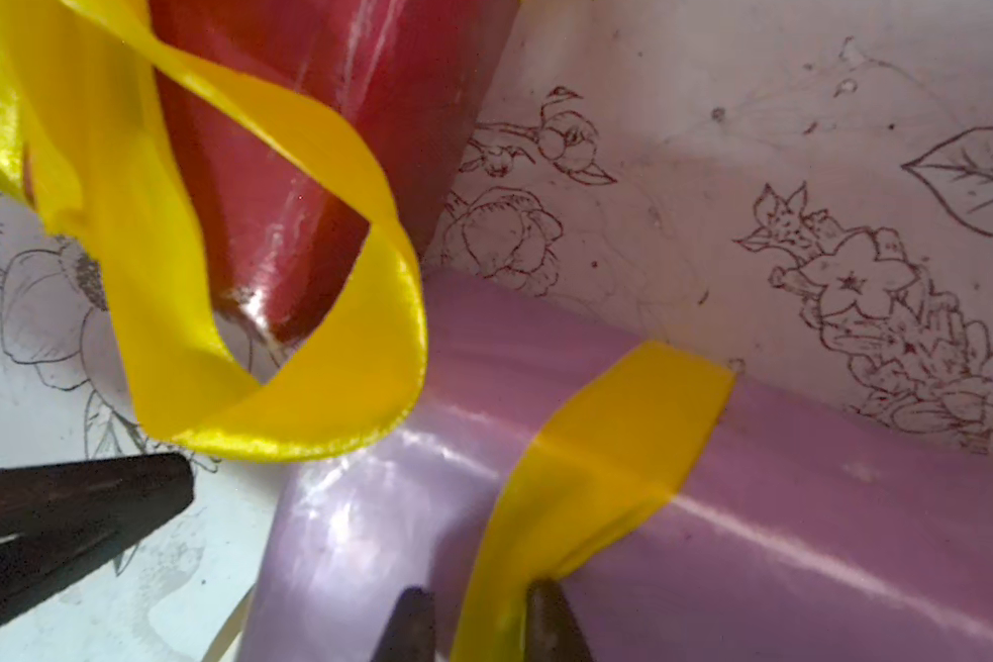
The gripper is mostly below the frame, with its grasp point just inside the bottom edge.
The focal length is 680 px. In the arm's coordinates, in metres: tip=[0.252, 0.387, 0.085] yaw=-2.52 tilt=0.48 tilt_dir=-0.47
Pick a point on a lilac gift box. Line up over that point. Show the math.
Lilac gift box: pixel (834, 591)
Going straight down, the gripper lands at: (480, 627)
Gap right in the picture ≈ 0.046 m
Gap up in the picture ≈ 0.010 m
Picture right, in the arm's axes = (cos(yaw), sin(yaw)) = (cos(-2.52), sin(-2.52)) = (-0.813, -0.582)
Picture up, in the arm's axes = (-sin(yaw), cos(yaw)) = (0.582, -0.813)
Move = gap right × picture right + gap up × picture up = 0.046 × (-0.813, -0.582) + 0.010 × (0.582, -0.813) = (-0.032, -0.035) m
Goal = tip + move = (0.252, 0.387) + (-0.032, -0.035) = (0.220, 0.352) m
Length of the move = √((-0.032)² + (-0.035)²) = 0.047 m
Already lined up (within 0.02 m)? 0.047 ≥ 0.02, so no
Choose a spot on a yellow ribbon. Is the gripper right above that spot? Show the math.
Yellow ribbon: pixel (584, 477)
Going straight down, the gripper lands at: (480, 627)
Gap right in the picture ≈ 0.014 m
Gap up in the picture ≈ 0.021 m
Picture right, in the arm's axes = (cos(yaw), sin(yaw)) = (cos(-2.52), sin(-2.52)) = (-0.813, -0.582)
Picture up, in the arm's axes = (-sin(yaw), cos(yaw)) = (0.582, -0.813)
Move = gap right × picture right + gap up × picture up = 0.014 × (-0.813, -0.582) + 0.021 × (0.582, -0.813) = (0.001, -0.025) m
Goal = tip + move = (0.252, 0.387) + (0.001, -0.025) = (0.253, 0.362) m
Length of the move = √(0.001² + (-0.025)²) = 0.025 m
Lined up (within 0.02 m)? 0.025 ≥ 0.02, so no
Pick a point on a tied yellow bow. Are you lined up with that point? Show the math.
Tied yellow bow: pixel (112, 85)
Going straight down, the gripper lands at: (480, 627)
Gap right in the picture ≈ -0.050 m
Gap up in the picture ≈ 0.070 m
Picture right, in the arm's axes = (cos(yaw), sin(yaw)) = (cos(-2.52), sin(-2.52)) = (-0.813, -0.582)
Picture up, in the arm's axes = (-sin(yaw), cos(yaw)) = (0.582, -0.813)
Move = gap right × picture right + gap up × picture up = -0.050 × (-0.813, -0.582) + 0.070 × (0.582, -0.813) = (0.081, -0.028) m
Goal = tip + move = (0.252, 0.387) + (0.081, -0.028) = (0.333, 0.359) m
Length of the move = √(0.081² + (-0.028)²) = 0.086 m
Lined up (within 0.02 m)? 0.086 ≥ 0.02, so no
